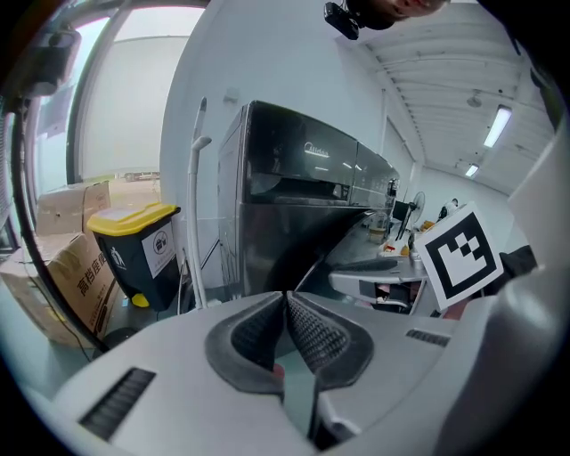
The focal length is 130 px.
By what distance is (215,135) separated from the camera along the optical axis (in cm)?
69.1

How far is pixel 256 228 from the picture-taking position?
0.195 meters

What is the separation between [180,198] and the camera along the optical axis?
2.263 ft

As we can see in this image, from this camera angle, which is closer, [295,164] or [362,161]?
[295,164]

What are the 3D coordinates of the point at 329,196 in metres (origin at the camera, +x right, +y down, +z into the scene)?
(0.080, -0.052, 0.235)

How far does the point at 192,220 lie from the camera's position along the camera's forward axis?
1.179 feet

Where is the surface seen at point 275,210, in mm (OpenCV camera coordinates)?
(-14, -21, 197)

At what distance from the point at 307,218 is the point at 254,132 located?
6.08 inches

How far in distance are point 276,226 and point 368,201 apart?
24.8cm

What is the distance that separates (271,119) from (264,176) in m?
0.078

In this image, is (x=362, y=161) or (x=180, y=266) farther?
(x=180, y=266)

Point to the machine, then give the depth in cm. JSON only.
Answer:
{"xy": [294, 196], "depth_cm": 20.3}

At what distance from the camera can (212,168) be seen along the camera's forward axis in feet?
2.487

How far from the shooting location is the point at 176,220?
2.298 ft

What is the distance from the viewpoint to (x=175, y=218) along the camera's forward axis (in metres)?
0.698

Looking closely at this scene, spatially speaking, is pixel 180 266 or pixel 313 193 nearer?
pixel 313 193

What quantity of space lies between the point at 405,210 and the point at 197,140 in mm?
3262

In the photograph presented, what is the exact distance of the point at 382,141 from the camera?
5.255 feet
